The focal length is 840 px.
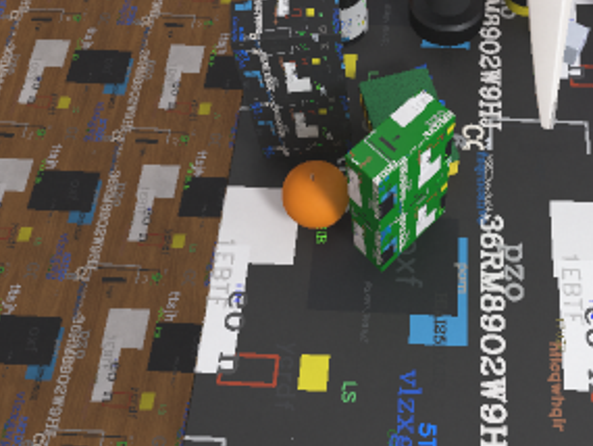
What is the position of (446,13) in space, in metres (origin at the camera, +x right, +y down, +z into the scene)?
(0.158, -0.222, 0.862)

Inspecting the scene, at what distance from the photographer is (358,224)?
2.438 feet

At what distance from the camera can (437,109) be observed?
648 mm

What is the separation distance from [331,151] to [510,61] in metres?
0.221

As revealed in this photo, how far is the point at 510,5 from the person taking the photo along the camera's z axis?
0.896 metres

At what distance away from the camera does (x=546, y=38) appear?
50.1 centimetres

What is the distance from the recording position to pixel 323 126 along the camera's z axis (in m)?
0.805

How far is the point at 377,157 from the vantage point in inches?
25.06

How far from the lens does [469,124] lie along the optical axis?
85.0cm

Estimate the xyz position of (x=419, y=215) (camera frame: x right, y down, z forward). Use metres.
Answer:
(0.112, -0.006, 0.759)

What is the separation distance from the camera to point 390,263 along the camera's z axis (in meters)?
0.796

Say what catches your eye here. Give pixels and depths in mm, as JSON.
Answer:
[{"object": "box", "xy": [292, 71], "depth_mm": 719}]
